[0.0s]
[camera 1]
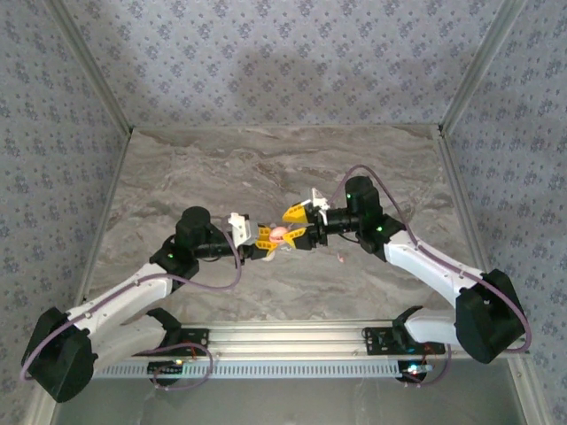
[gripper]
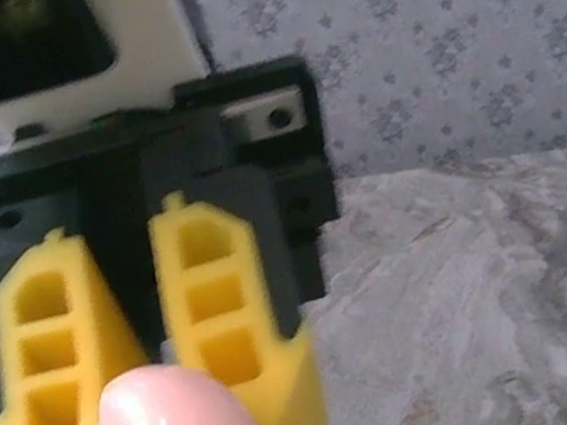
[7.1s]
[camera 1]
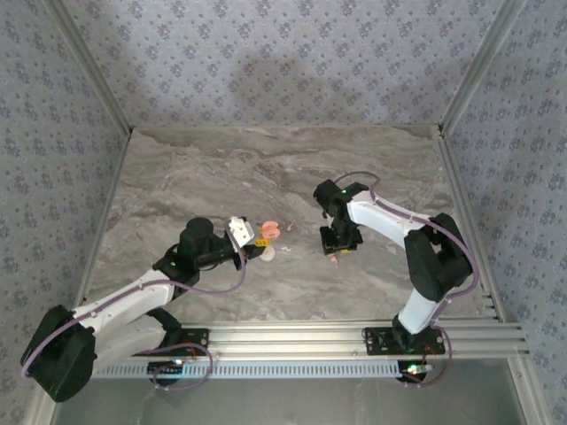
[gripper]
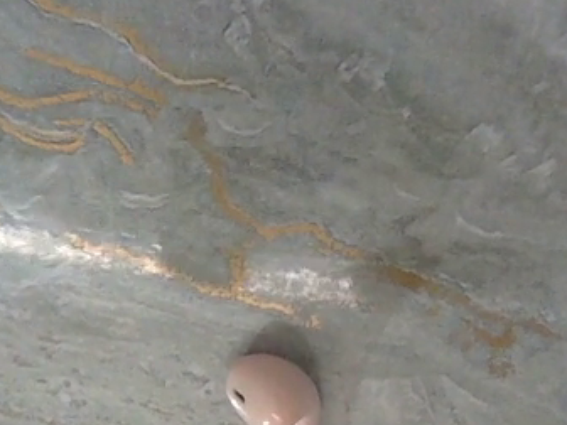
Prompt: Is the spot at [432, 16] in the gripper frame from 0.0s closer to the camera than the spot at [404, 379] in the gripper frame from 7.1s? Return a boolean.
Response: False

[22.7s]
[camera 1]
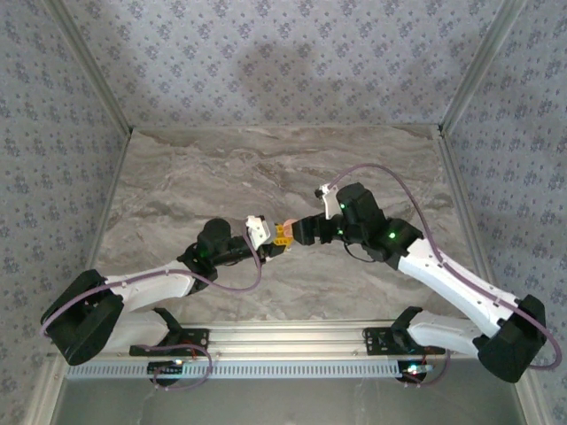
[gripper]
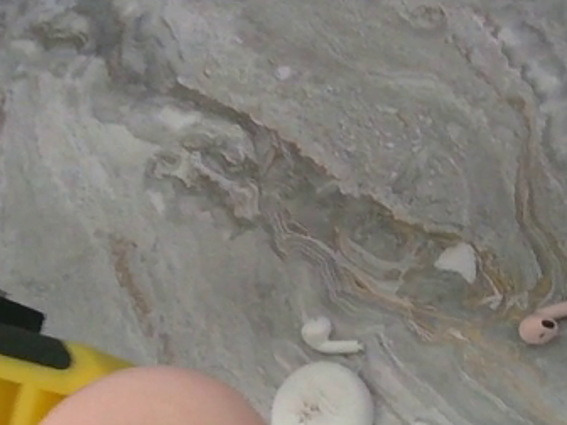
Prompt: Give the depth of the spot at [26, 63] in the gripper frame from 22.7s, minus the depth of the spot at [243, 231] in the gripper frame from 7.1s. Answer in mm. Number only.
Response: 459

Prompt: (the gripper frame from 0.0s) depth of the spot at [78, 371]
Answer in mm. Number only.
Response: 121

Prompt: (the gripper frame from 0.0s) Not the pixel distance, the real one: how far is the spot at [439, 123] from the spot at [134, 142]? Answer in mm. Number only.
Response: 605

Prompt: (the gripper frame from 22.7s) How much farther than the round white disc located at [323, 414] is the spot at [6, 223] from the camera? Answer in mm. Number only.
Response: 196

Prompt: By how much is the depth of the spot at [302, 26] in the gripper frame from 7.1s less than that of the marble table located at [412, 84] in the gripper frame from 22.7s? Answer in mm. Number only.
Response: 281

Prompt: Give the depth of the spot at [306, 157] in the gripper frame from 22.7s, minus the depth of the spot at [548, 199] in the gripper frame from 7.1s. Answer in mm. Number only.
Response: 282

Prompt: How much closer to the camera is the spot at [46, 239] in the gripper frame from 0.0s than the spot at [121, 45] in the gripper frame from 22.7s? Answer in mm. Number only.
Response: 386

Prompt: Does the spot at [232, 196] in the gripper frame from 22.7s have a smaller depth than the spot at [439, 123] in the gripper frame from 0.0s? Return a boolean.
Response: True

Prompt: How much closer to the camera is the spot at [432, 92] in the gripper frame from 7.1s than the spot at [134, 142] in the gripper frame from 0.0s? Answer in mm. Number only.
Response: 45

